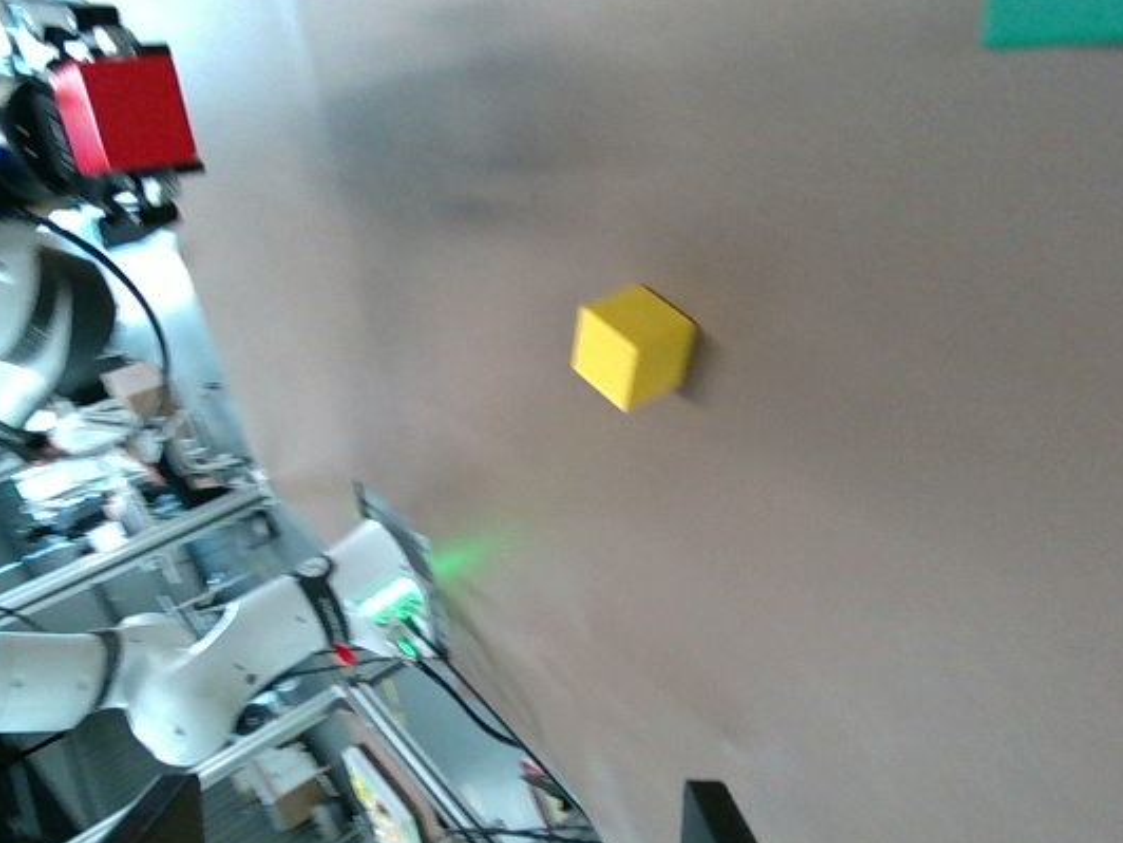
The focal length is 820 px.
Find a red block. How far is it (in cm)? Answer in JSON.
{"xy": [123, 106], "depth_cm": 39.9}
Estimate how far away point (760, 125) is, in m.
0.387
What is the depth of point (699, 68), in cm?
39.9
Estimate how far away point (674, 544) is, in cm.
59.6
